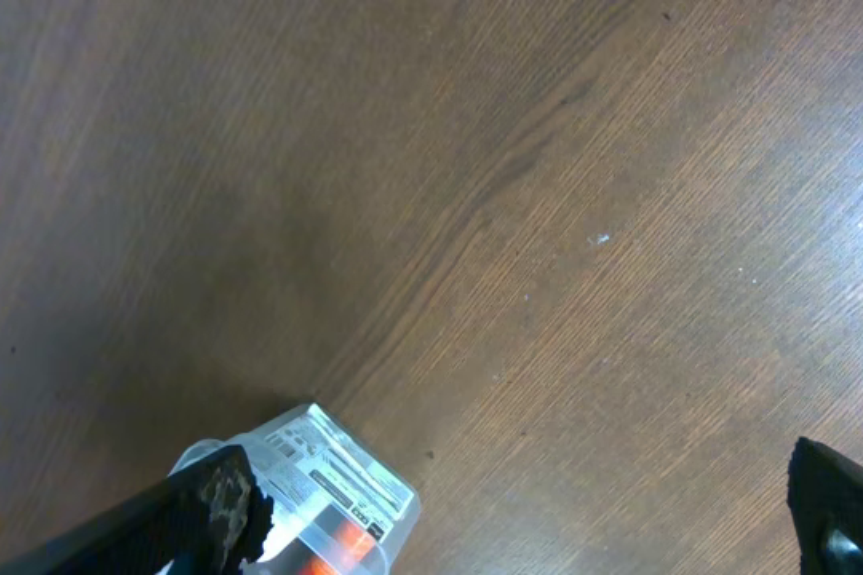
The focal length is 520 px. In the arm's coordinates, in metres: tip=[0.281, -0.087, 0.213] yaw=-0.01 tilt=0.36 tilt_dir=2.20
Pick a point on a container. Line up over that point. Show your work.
Container: at (349, 505)
Where the gripper would land: (585, 292)
Error right in the image ~ -0.126 m
Error up in the image ~ -0.120 m
Image right, in the arm's axes = (cos(yaw), sin(yaw)) = (cos(-0.01), sin(-0.01)) = (1.000, -0.010)
Image up, in the arm's axes = (-sin(yaw), cos(yaw)) = (0.010, 1.000)
Move = error right * image right + error up * image up = -0.126 * (1.000, -0.010) + (-0.120) * (0.010, 1.000) = (-0.127, -0.119) m
Target = tip + move = (0.281, -0.087) + (-0.127, -0.119) = (0.154, -0.206) m
Length of the move = sqrt((-0.127)**2 + (-0.119)**2) = 0.174 m
Lined up before moving (within 0.02 m)? 0.174 >= 0.02, so no
